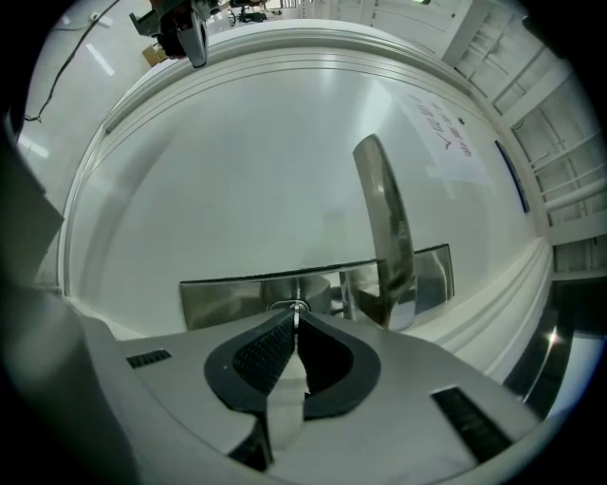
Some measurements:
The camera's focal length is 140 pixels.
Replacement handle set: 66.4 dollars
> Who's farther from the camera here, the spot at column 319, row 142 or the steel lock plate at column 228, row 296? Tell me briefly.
The spot at column 319, row 142, by depth.
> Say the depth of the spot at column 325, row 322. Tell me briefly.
About 7.9 cm.
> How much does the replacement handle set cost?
The replacement handle set costs 66.4 dollars.
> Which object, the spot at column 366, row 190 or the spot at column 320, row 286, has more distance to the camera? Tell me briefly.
It would be the spot at column 320, row 286.
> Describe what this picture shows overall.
A fisheye view shows a gripper with dark pads in front of a large white panel. A shiny metal plate with a curved metal lever is mounted on the panel, and there is some red writing on a sheet nearby. Parts of a bright room are visible around the edges.
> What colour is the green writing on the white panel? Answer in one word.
Red
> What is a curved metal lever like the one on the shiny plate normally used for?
Opening a door
